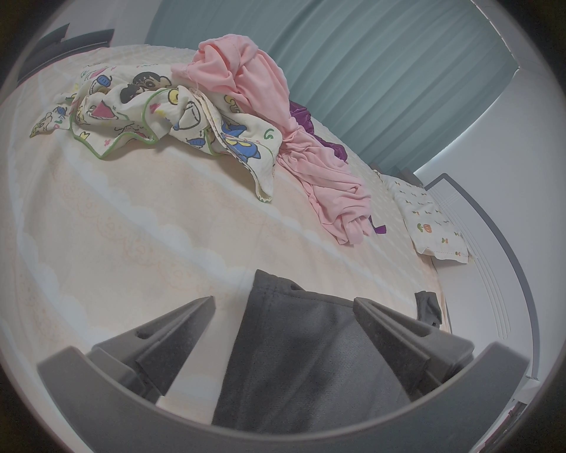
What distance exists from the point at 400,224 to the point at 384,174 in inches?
40.27

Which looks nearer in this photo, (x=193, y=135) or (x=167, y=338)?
(x=167, y=338)

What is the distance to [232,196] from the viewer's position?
14.0 centimetres

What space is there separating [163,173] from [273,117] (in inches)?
5.56

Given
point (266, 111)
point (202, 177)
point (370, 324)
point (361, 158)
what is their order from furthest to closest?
1. point (361, 158)
2. point (266, 111)
3. point (202, 177)
4. point (370, 324)

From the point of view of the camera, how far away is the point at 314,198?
0.713 feet

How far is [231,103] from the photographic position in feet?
0.449

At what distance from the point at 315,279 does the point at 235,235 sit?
0.285 feet

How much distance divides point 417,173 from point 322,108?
103.5 cm

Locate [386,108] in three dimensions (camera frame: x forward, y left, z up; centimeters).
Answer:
(87.8, -82.5, 94.3)

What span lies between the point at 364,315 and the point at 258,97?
0.726 ft

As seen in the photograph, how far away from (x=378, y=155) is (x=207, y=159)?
4.962 ft

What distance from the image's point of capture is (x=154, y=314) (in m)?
0.063

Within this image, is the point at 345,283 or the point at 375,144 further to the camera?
the point at 375,144

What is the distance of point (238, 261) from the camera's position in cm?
11.1

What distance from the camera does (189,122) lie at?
105mm

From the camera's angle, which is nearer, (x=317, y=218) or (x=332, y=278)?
(x=332, y=278)

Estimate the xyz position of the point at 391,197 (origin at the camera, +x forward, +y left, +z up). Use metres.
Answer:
(0.735, -0.609, 0.165)

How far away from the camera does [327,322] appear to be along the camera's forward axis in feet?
0.355

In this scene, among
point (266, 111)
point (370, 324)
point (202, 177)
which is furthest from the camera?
point (266, 111)

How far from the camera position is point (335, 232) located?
199mm

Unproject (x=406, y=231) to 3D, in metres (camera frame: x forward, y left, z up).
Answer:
(0.534, -0.517, -0.019)

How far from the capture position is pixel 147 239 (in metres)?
0.080
